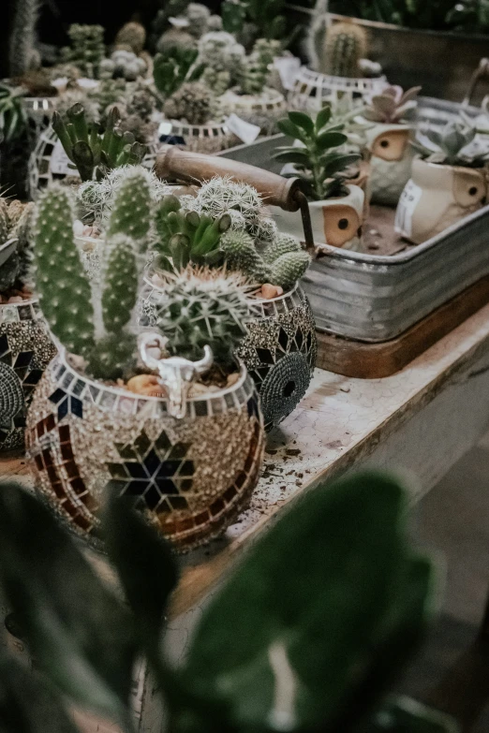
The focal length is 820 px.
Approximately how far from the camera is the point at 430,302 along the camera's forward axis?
122 cm

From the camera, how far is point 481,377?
1.37 m

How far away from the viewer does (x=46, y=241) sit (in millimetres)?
608

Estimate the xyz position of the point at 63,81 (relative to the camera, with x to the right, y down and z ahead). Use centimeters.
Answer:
(-31, -49, 143)

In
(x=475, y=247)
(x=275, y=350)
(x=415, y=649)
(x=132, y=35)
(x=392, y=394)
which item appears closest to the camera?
(x=415, y=649)

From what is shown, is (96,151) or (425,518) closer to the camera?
(96,151)

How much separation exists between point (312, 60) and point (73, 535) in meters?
1.79

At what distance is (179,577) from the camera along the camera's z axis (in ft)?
0.98

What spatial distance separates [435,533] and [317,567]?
1.86 meters

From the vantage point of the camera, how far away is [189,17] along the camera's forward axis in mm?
2117

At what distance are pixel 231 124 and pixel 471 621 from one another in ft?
3.69

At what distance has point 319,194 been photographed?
3.95 feet

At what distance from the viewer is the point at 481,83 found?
2150mm

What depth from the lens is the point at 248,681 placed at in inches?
9.5

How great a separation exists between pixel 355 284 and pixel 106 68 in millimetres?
922

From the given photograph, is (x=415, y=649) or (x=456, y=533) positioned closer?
(x=415, y=649)

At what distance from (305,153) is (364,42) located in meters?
0.94

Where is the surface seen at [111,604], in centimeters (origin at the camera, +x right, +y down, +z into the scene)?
(-5, 8, 28)

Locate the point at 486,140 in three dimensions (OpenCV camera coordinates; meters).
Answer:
(0.45, -0.42, 1.54)

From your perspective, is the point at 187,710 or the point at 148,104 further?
the point at 148,104

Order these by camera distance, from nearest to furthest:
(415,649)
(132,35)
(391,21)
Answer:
1. (415,649)
2. (132,35)
3. (391,21)

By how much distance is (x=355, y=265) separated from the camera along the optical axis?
106cm
